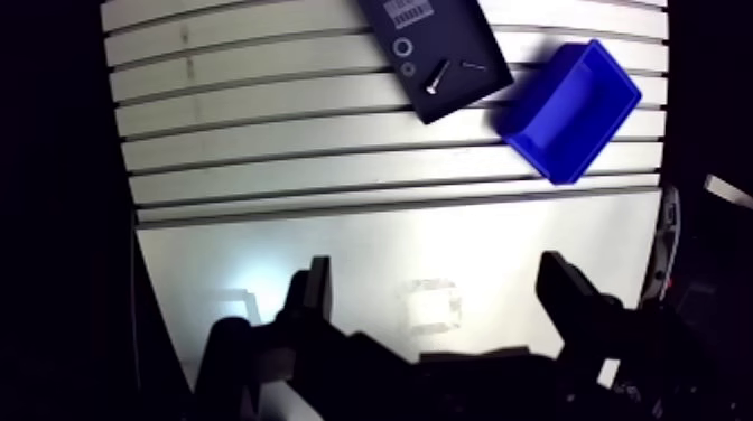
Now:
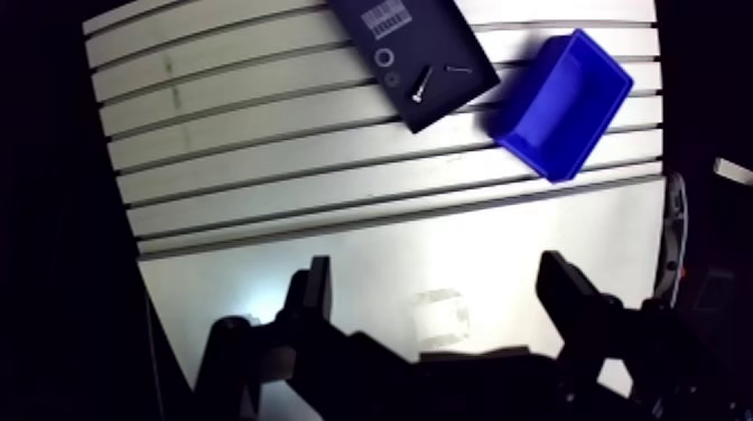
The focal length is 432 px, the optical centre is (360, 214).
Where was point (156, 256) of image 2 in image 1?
[155, 226]
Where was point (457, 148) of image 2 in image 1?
[465, 142]
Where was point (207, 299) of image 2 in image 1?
[204, 272]
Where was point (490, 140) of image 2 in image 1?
[498, 137]
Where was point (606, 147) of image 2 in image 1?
[609, 155]
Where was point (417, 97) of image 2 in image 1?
[431, 89]
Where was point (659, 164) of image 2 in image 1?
[657, 175]
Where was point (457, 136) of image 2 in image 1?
[467, 130]
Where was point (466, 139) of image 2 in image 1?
[475, 134]
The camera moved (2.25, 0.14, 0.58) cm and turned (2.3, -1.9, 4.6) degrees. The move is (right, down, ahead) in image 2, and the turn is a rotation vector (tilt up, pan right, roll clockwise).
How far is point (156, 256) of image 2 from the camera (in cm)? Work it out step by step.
In image 1: (155, 226)
Lens distortion: too large to triangulate
Depth by eye: about 56.5 cm
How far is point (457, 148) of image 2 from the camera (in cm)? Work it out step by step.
In image 1: (465, 142)
Lens distortion: small
With the camera's turn undone = (465, 142) rotated by (-2.3, 1.9, -4.6) degrees = (474, 150)
Disparity in x = 474 - 457 = 17 px
Pixels from centre = 474 - 360 = 114 px
Depth = (focal length * move right - pixels from centre * move ahead) / disparity = (432 * 2.25 - 114 * 0.58) / 17 = (972 - 66.12) / 17 = 905.88 / 17 = 53.3 cm
